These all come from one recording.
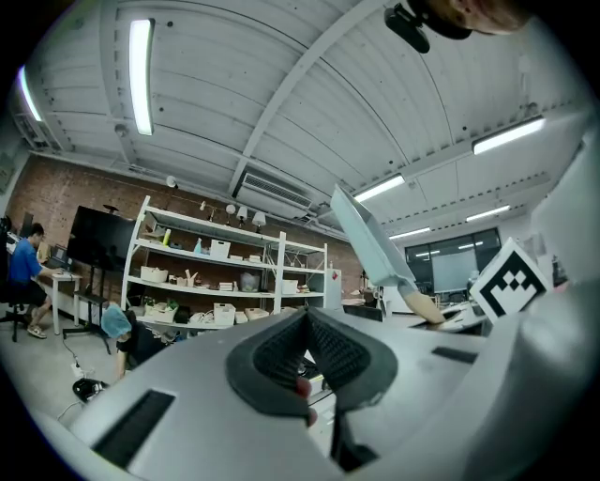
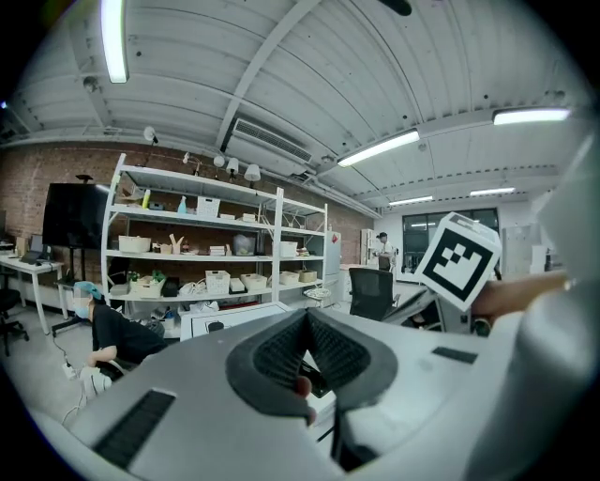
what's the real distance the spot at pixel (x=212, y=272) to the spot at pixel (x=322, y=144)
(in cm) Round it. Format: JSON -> {"result_cm": 251}
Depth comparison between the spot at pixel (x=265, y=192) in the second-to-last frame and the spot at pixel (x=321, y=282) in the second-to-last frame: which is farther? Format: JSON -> {"result": "spot at pixel (x=321, y=282) in the second-to-last frame"}
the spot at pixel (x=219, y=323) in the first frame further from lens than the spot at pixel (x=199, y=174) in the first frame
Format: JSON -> {"result": false}
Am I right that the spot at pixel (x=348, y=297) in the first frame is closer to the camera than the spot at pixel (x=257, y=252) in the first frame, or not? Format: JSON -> {"result": false}
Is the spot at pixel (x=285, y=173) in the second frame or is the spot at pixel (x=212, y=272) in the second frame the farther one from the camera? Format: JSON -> {"result": "spot at pixel (x=285, y=173) in the second frame"}
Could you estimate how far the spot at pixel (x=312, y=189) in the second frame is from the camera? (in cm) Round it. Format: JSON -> {"result_cm": 307}
